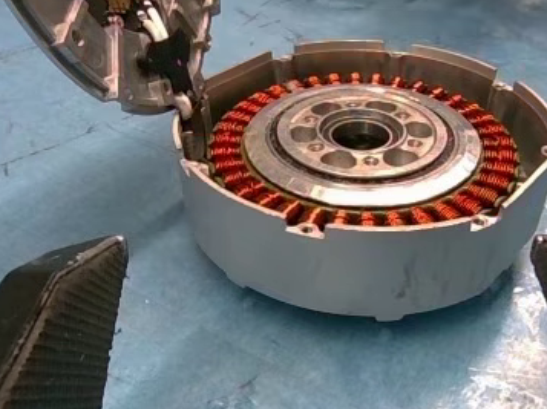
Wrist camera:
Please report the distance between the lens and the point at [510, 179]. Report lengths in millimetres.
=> Roughly 138 millimetres from the viewpoint.
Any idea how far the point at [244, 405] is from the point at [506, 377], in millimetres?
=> Roughly 56 millimetres in a straight line.
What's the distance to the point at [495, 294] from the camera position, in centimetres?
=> Its depth is about 14.6 centimetres.
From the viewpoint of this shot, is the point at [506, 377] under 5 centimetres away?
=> no
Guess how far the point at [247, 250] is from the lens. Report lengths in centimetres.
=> 12.8 centimetres.
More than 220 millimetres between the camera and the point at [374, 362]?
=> no
